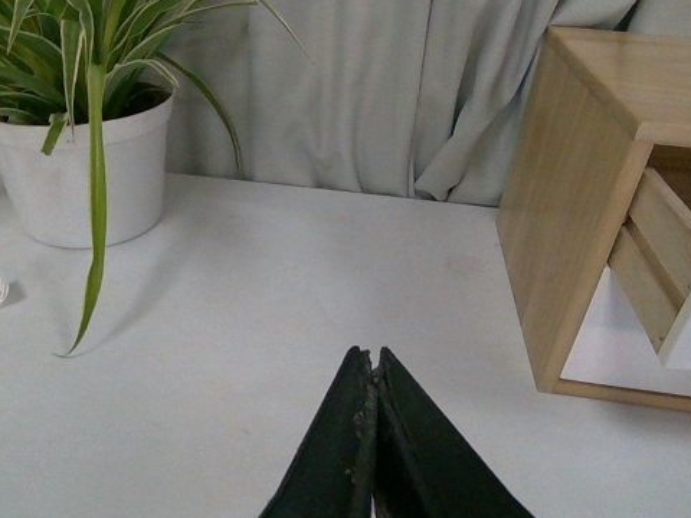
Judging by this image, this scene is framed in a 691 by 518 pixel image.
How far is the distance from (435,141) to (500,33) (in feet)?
0.431

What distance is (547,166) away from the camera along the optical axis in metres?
0.484

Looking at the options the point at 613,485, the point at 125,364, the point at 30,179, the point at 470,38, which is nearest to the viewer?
the point at 613,485

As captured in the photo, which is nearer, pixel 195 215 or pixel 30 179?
pixel 30 179

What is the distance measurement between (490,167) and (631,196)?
313mm

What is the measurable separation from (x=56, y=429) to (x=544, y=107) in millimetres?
468

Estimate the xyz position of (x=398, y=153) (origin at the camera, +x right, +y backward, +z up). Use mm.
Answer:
(58, -648, 118)

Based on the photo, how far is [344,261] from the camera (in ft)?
1.862

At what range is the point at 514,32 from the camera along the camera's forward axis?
0.543 metres

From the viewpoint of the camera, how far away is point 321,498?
0.064 meters

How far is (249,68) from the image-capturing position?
1.993 ft

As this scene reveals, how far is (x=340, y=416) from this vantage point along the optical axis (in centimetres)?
7.8

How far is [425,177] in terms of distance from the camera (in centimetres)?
66.6

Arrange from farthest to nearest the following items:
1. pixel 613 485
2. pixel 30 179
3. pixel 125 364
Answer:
1. pixel 30 179
2. pixel 125 364
3. pixel 613 485

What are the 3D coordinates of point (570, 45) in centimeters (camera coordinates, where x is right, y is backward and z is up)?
(18.3, -47.7, 17.4)

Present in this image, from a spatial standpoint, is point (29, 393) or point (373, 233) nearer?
point (29, 393)

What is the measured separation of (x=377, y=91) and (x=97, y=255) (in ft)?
1.124

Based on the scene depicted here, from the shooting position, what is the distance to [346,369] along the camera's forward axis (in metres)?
0.090

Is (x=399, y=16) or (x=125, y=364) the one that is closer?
(x=125, y=364)

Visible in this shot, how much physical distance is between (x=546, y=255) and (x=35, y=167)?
0.425 m

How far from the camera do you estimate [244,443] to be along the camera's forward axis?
374 millimetres

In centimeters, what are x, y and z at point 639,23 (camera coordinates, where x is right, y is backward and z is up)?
(26.9, -54.0, 21.6)

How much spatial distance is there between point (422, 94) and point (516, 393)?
1.036 feet
